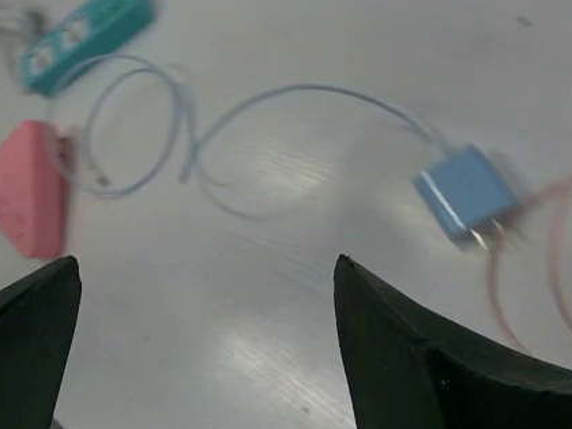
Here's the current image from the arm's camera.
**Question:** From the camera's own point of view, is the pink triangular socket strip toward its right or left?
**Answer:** left

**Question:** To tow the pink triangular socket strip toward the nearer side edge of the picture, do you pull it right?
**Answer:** no

